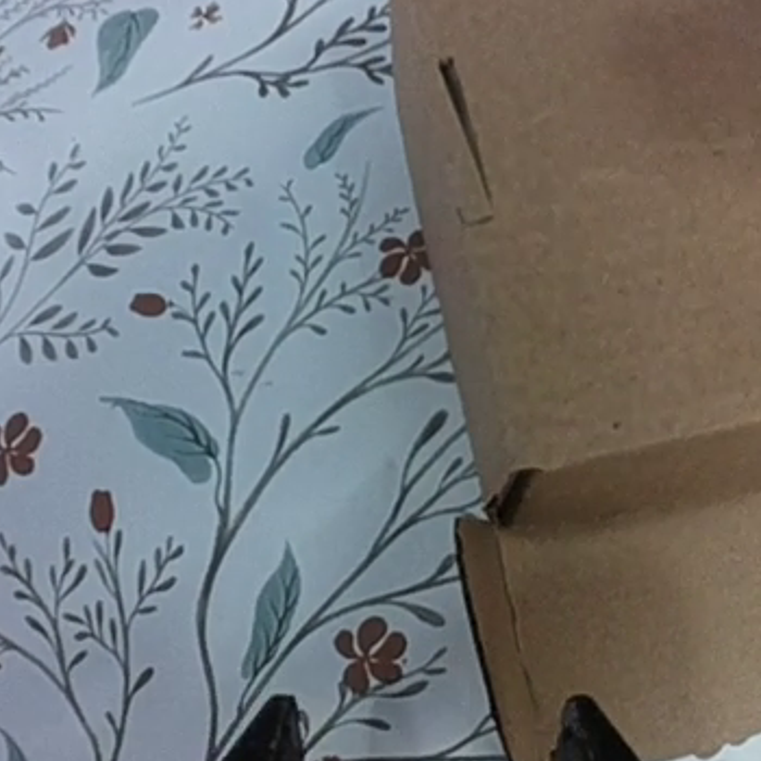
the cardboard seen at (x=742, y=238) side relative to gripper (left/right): Right
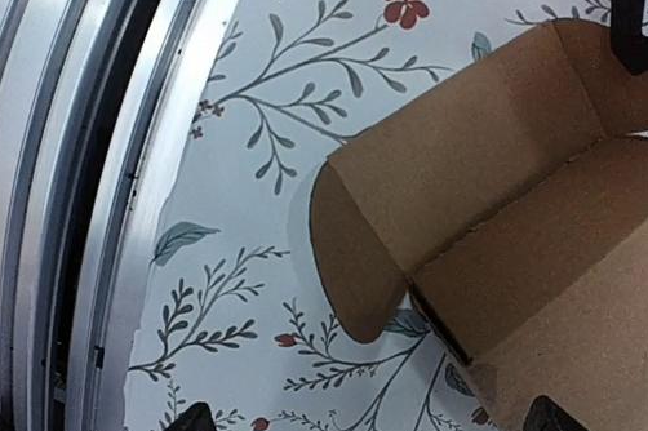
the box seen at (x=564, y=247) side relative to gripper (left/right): Right
